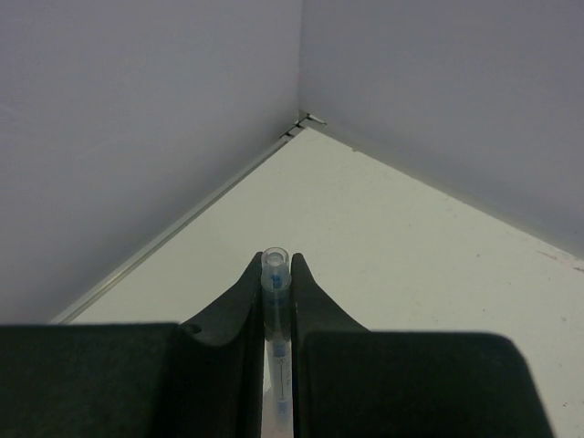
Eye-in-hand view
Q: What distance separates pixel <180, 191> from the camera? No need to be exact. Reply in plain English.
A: Roughly 19 inches from the viewpoint.
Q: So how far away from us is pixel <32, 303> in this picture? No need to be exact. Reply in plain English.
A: Estimated at 15 inches.
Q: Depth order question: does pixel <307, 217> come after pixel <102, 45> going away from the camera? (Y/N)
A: Y
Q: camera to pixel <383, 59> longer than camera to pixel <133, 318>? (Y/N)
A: Y
